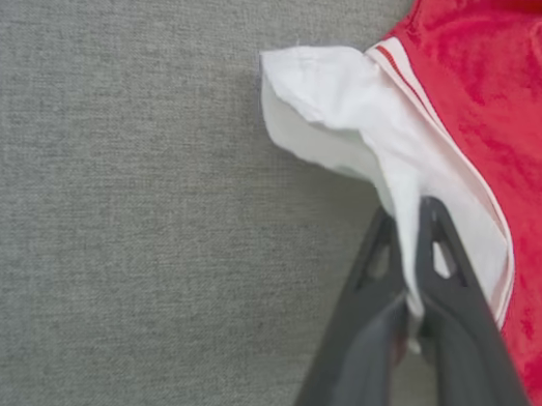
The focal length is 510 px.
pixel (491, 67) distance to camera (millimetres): 213
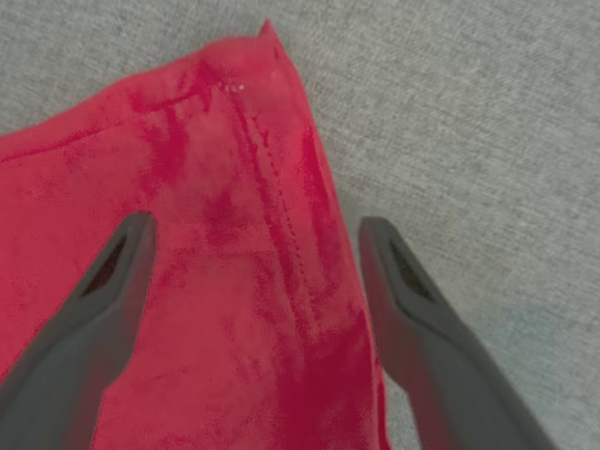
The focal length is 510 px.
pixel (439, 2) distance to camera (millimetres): 126
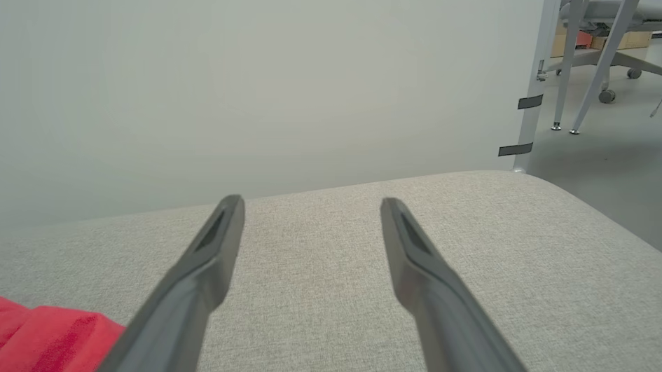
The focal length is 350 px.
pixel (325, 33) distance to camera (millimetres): 557
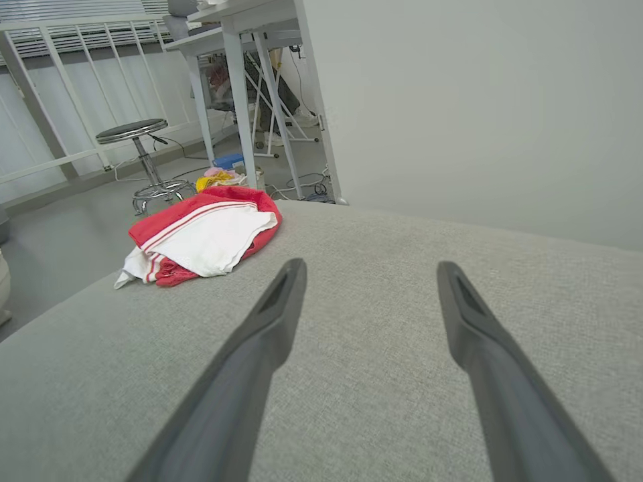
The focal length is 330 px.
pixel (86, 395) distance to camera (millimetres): 305
